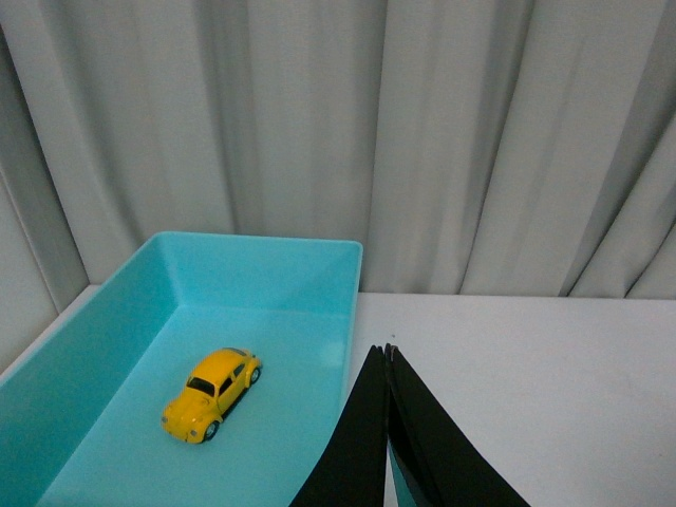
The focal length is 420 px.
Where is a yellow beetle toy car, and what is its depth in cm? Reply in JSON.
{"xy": [193, 417], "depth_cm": 35.6}
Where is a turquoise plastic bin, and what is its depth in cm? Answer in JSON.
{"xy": [86, 443], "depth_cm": 36.7}
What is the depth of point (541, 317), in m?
0.523
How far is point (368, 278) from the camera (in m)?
0.547
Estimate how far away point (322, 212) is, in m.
0.494
